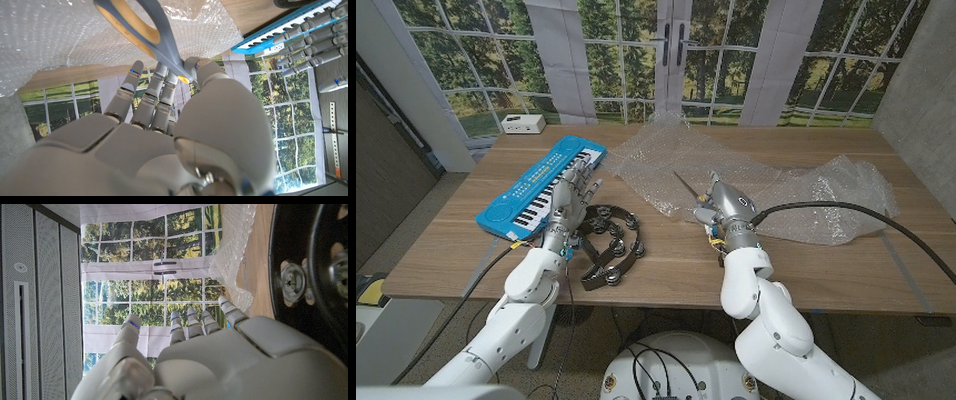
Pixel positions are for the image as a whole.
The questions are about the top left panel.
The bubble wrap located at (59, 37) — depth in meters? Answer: About 0.241 metres.
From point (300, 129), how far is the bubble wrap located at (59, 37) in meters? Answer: About 1.158 metres.
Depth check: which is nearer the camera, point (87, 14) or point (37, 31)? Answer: Point (87, 14).
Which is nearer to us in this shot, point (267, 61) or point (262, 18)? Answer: Point (262, 18).
